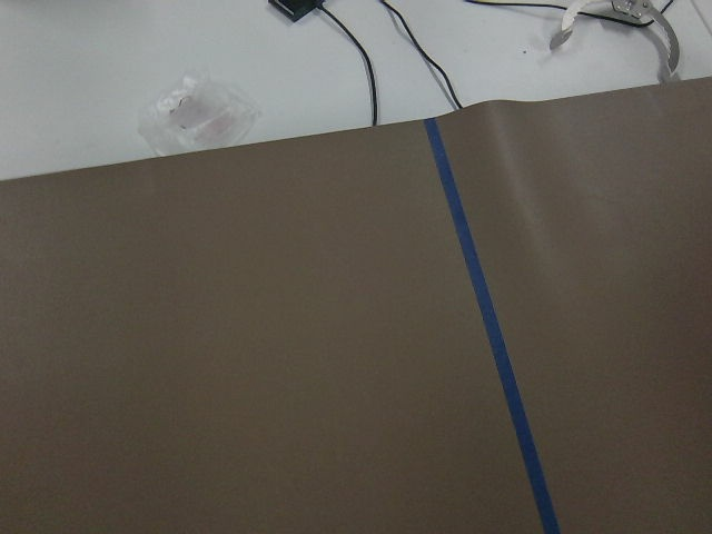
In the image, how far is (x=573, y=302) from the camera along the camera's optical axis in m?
0.364

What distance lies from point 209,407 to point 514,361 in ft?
0.670

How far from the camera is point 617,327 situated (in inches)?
14.25

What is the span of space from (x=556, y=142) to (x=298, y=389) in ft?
0.864

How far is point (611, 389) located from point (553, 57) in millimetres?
274

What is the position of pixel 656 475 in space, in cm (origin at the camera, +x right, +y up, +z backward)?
(20.0, -13.8, -34.2)

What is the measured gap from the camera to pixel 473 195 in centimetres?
37.7

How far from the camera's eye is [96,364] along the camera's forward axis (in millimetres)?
331

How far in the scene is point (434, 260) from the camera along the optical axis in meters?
0.362

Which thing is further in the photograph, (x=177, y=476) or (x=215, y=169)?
(x=215, y=169)

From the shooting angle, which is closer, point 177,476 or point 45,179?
point 177,476

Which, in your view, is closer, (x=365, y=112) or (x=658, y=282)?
(x=658, y=282)

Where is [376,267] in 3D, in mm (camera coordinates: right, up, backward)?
(14, 1, -358)

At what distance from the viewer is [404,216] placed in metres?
0.368

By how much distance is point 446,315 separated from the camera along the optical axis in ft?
1.161

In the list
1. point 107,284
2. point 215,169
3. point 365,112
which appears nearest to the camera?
point 107,284

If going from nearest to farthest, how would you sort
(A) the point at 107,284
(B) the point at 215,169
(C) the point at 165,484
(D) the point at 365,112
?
1. (C) the point at 165,484
2. (A) the point at 107,284
3. (B) the point at 215,169
4. (D) the point at 365,112

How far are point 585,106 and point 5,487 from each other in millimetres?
479

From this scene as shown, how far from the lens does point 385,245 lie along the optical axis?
1.187 ft

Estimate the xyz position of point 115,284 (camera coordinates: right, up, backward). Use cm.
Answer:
(-16.0, -1.0, -34.3)

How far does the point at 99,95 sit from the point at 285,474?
320mm

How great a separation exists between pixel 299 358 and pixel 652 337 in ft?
0.811

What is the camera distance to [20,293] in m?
0.337
